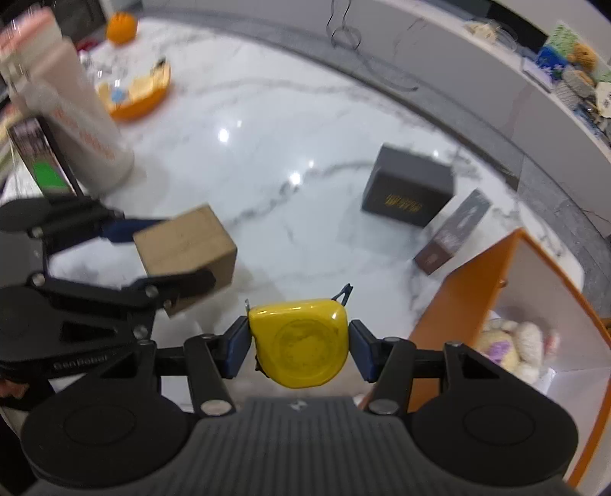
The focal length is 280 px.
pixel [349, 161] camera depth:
29.5cm
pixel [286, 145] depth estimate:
30.1cm
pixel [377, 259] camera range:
25.4cm
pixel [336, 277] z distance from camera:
24.7cm
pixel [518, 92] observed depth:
69.0cm
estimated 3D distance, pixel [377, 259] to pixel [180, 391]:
20.9cm
